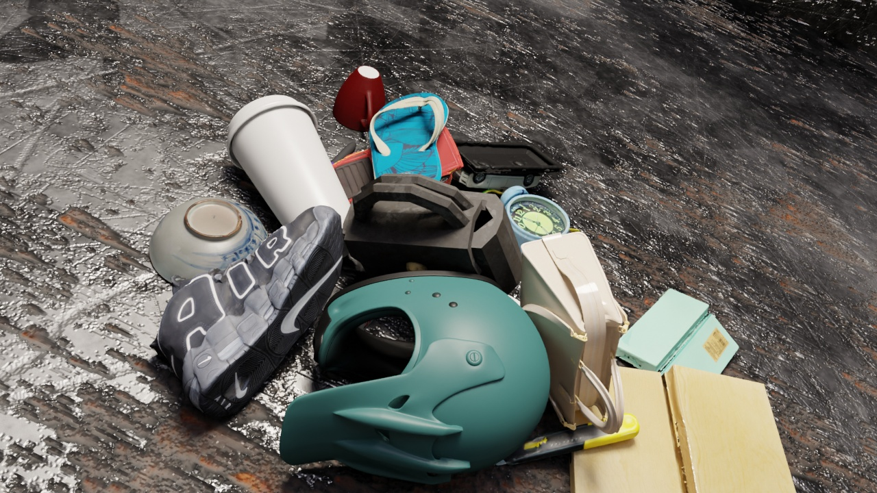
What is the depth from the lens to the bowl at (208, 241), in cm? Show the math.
Edges: (152, 266), (252, 211)
Actual size parallel to the image plane ≈ 14.1 cm
Apparent size = √((252 - 152)² + (266 - 211)²) = 114 px
Focal length ≈ 630 px
Distance = focal length × actual size / apparent size = 630 × 14.1 / 114 = 77.9 cm
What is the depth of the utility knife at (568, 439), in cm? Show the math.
Edges: (497, 463), (639, 426)
Actual size parallel to the image plane ≈ 16.9 cm
Apparent size = √((639 - 497)² + (463 - 426)²) = 147 px
Distance = focal length × actual size / apparent size = 630 × 16.9 / 147 = 72.4 cm
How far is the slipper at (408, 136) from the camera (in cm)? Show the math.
Edges: (421, 92), (422, 175)
Actual size parallel to the image plane ≈ 11.6 cm
Apparent size = √((422 - 421)² + (175 - 92)²) = 83 px
Distance = focal length × actual size / apparent size = 630 × 11.6 / 83 = 88.0 cm
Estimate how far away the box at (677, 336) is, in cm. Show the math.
Edges: (618, 345), (738, 345)
Actual size parallel to the image plane ≈ 17.3 cm
Apparent size = 738 - 618 = 120 px
Distance = focal length × actual size / apparent size = 630 × 17.3 / 120 = 90.8 cm
